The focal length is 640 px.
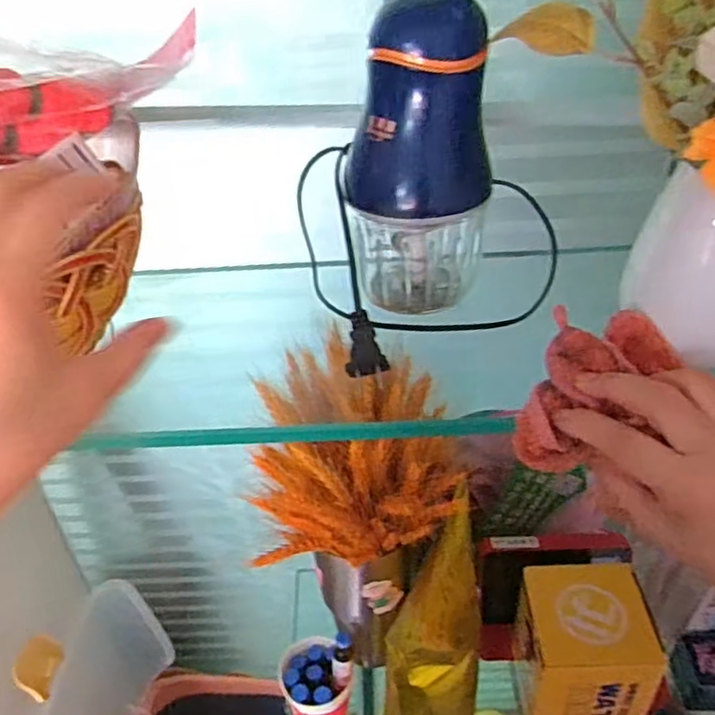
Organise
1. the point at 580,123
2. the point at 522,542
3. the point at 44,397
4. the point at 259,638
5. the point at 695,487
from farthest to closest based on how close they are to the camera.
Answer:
the point at 259,638, the point at 522,542, the point at 580,123, the point at 695,487, the point at 44,397

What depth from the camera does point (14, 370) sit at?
223 mm

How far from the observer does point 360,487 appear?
0.525 m

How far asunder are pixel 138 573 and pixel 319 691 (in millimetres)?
336

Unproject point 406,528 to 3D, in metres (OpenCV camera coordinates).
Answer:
(0.040, 0.142, 0.529)

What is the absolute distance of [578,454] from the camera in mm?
355

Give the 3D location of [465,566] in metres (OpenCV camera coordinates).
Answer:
(0.089, 0.173, 0.528)

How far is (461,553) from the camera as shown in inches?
20.63

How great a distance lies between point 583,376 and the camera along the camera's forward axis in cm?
36.1

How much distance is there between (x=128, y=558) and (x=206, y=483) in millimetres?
158

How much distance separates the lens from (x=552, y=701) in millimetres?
539

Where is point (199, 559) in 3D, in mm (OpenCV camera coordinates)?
(-202, 257, 804)

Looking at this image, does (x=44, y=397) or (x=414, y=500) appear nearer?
(x=44, y=397)

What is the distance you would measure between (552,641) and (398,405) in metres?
0.233

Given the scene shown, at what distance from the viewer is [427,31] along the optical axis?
0.380m

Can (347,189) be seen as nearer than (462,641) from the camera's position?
Yes

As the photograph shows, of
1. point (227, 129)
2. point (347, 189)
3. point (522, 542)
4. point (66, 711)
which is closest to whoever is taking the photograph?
point (347, 189)

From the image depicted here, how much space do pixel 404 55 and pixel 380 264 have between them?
0.425ft

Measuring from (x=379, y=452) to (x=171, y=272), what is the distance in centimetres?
22.2

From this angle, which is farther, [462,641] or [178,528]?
[178,528]

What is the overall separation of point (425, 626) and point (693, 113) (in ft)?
1.221

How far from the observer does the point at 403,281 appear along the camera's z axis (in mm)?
446

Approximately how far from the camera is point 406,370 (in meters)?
0.576
